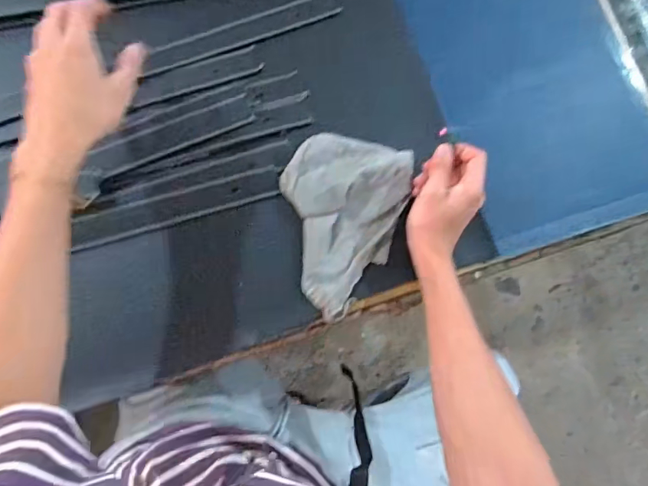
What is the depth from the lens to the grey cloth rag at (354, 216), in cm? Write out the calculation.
Edge pixels: (331, 133), (331, 321)
True size across the line of sight ≈ 20.6 cm
Size in the image = 321 - 133 = 188 px
Focal length ≈ 470 px
Distance from the camera = focal length × true size / size in the image = 470 × 20.6 / 188 = 51.5 cm
